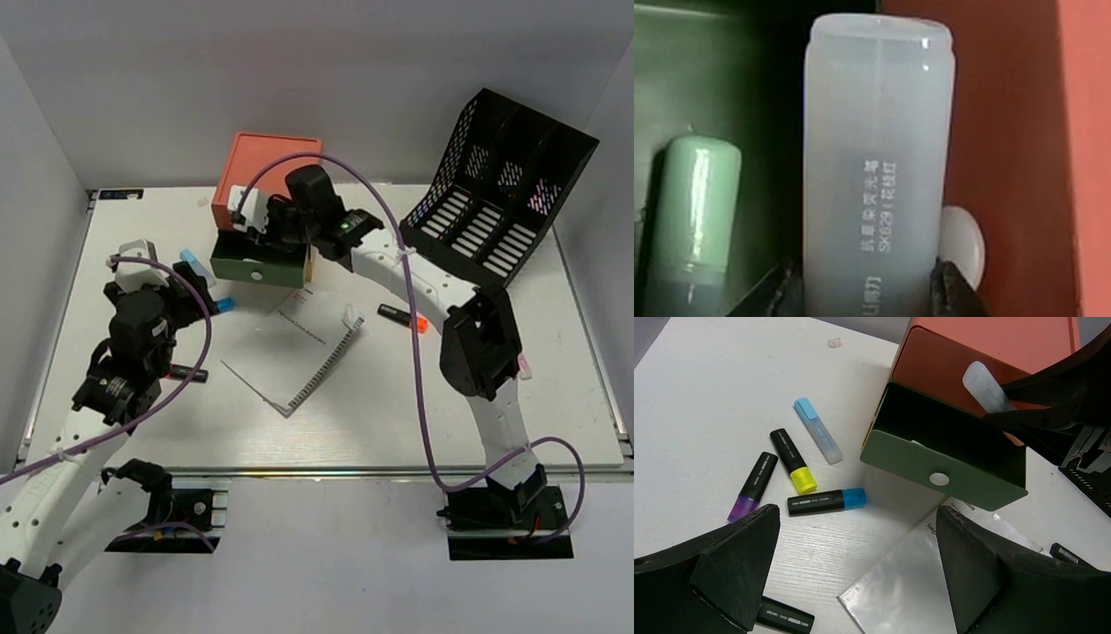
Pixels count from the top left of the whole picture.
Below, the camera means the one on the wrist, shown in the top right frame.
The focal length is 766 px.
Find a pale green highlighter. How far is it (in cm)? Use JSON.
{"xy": [691, 242], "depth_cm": 22.9}
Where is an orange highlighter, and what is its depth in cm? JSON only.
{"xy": [872, 222], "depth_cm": 12.8}
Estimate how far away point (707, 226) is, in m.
0.232
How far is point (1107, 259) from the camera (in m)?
0.146
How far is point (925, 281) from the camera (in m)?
0.135
